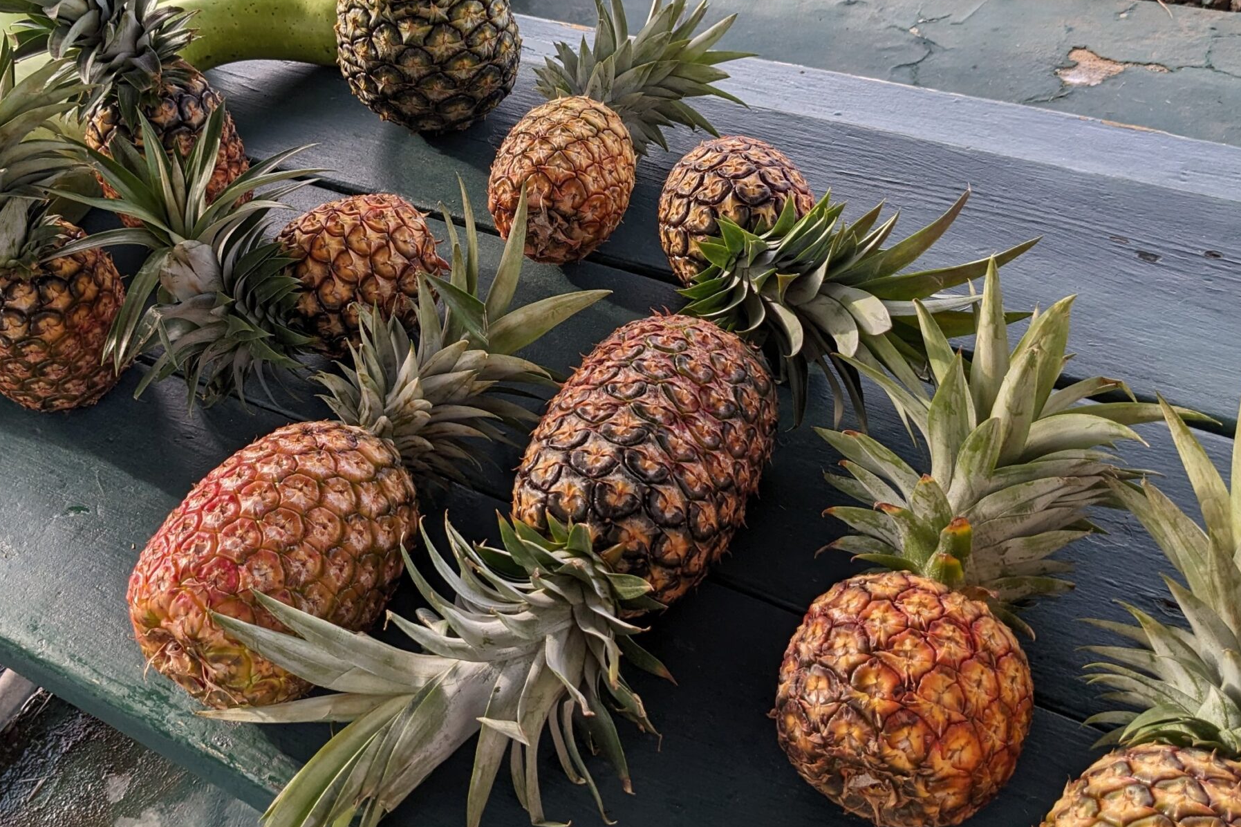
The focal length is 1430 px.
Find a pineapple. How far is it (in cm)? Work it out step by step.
Location: (950, 579)
Edges: (860, 812), (1062, 303)
Size in pixels = √((1062 − 860)² + (812 − 303)²) = 548 px
Real size ≈ 24.8 cm
Distance = focal length × real size / size in pixels = 1430 × 24.8 / 548 = 64.7 cm
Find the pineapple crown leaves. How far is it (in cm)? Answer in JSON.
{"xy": [456, 689], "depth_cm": 65.6}
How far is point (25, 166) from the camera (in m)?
0.805
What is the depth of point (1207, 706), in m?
0.605
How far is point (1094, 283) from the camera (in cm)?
89.3
